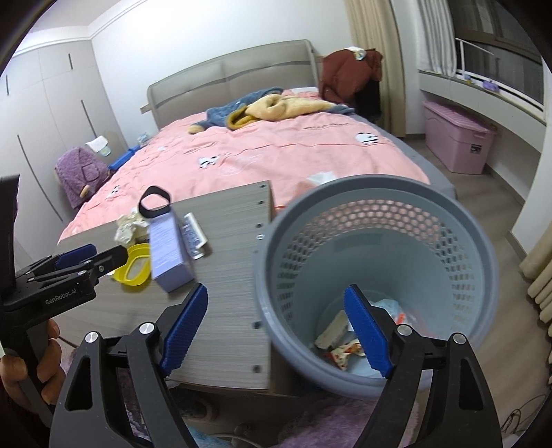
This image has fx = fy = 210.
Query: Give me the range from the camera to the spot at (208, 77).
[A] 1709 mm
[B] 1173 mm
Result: A
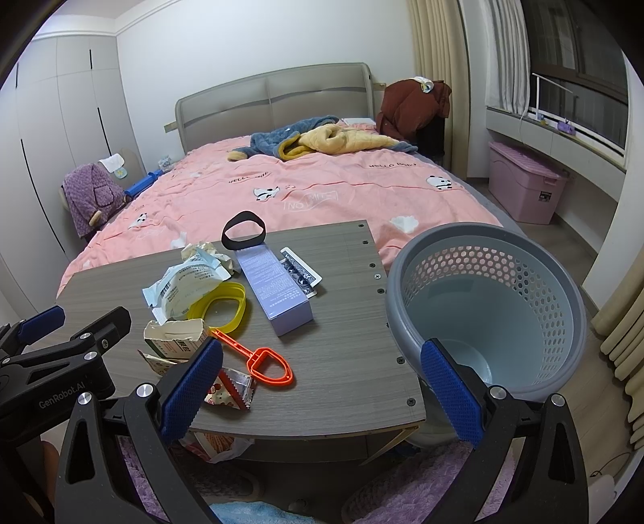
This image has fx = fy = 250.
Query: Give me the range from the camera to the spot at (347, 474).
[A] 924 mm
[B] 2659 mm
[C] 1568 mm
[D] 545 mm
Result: D
